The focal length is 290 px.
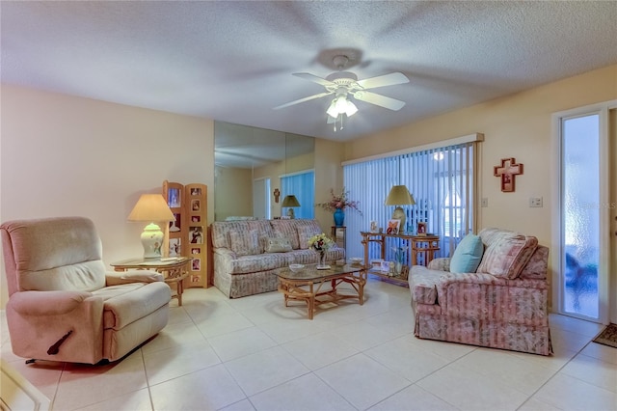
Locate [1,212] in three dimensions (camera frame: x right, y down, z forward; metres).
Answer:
(-3.31, 0.08, 3.15)

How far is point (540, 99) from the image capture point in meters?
3.23

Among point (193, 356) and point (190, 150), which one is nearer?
point (193, 356)

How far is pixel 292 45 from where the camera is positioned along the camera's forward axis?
240cm

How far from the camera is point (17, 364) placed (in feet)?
6.95

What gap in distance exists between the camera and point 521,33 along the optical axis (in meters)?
2.23

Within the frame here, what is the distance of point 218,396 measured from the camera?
5.79 feet

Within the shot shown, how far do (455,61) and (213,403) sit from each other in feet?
10.6

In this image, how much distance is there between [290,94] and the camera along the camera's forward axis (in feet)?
11.1

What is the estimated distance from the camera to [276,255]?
410 centimetres

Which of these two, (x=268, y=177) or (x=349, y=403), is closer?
(x=349, y=403)

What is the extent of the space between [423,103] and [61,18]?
364 cm

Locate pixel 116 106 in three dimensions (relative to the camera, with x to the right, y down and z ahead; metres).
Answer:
(-2.45, -1.26, 3.72)

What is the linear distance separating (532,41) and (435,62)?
0.72m

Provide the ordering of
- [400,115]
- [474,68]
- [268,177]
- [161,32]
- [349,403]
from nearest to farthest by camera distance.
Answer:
[349,403] < [161,32] < [474,68] < [400,115] < [268,177]

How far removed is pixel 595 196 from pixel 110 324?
4.41 metres

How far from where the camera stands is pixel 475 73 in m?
2.91

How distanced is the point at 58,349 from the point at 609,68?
203 inches

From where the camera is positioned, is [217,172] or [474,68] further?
[217,172]

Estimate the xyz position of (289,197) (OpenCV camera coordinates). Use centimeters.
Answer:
(-34, -15, 529)

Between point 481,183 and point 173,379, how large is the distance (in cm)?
390

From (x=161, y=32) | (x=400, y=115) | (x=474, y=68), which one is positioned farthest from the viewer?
(x=400, y=115)

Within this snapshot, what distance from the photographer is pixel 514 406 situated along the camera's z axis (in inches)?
64.9
